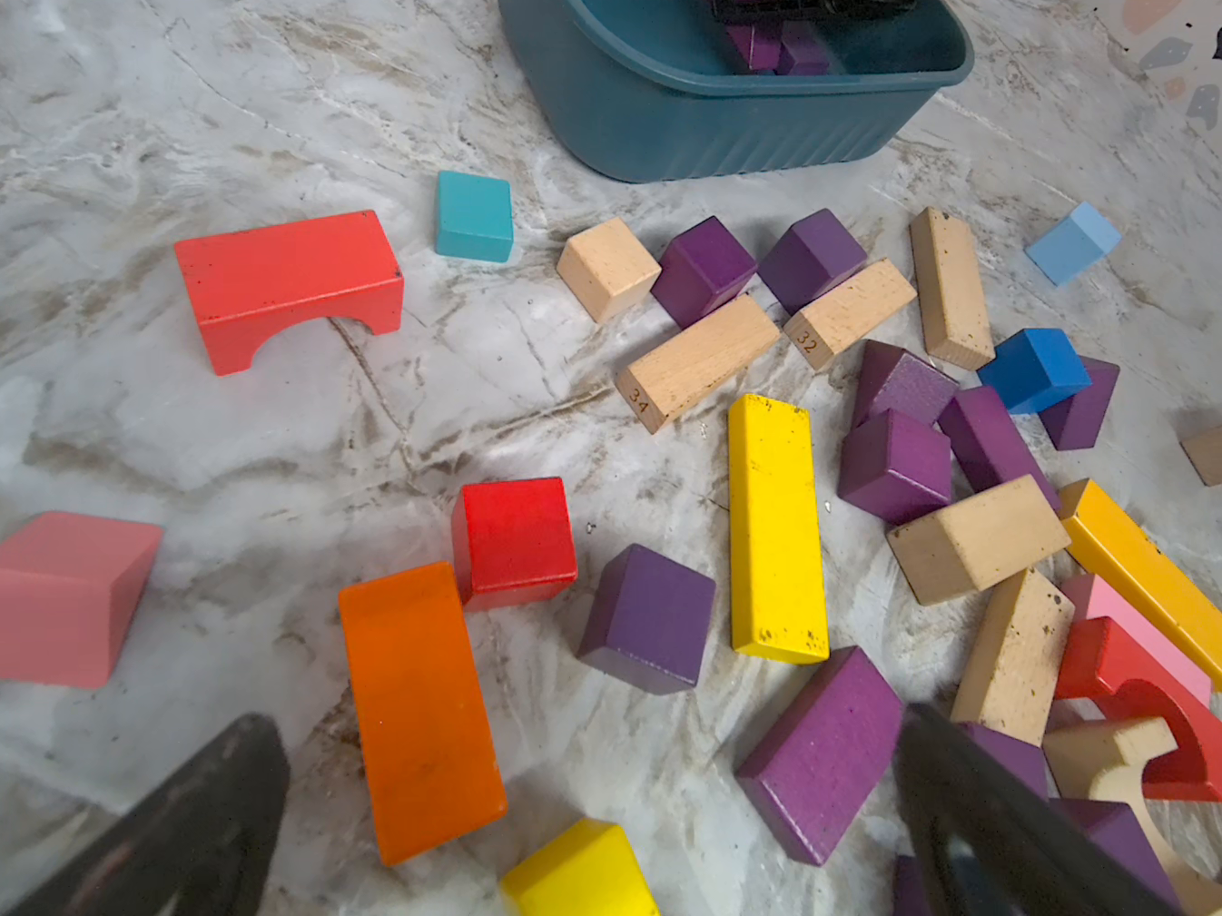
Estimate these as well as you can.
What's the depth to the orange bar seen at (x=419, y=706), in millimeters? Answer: 147
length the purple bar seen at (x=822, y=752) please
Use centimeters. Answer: 5.8
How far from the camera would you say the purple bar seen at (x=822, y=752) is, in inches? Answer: 7.4
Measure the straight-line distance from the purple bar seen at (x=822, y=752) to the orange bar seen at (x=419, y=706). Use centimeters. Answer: 12.3
